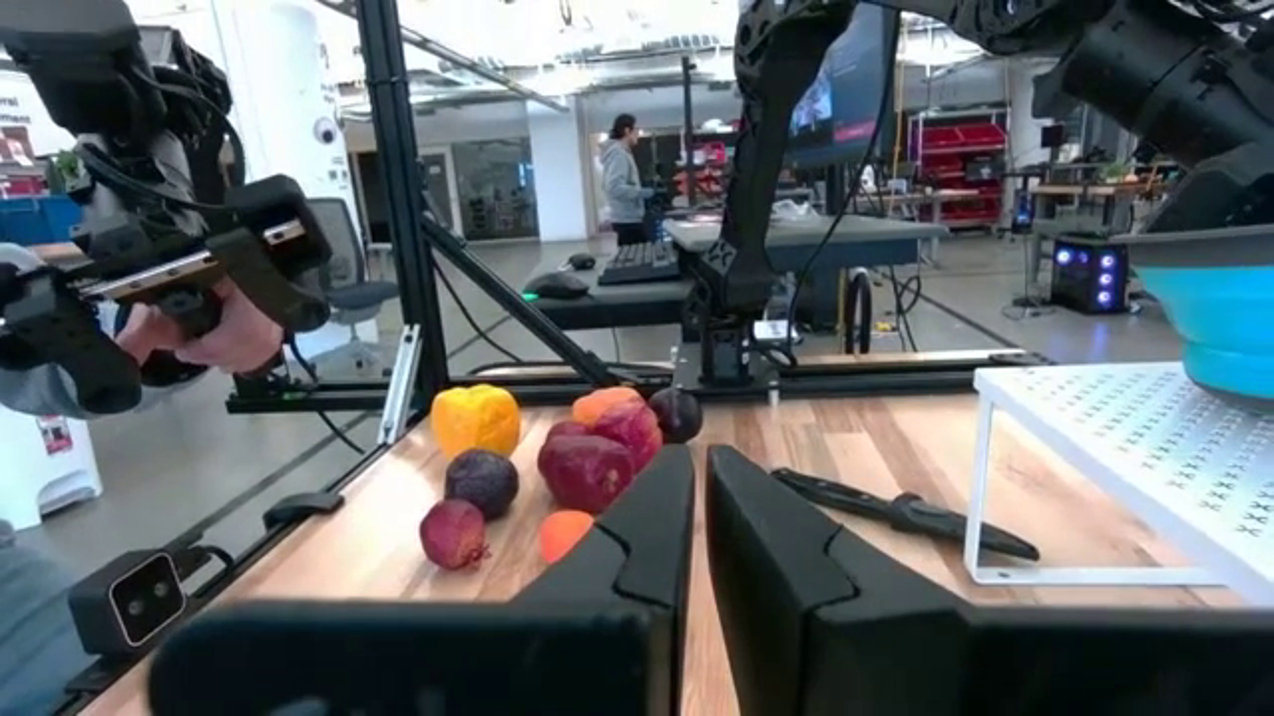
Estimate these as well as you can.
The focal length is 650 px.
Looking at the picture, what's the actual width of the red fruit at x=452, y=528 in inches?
1.7
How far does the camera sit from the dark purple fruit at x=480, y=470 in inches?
20.0
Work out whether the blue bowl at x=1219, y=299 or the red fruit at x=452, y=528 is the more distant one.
red fruit
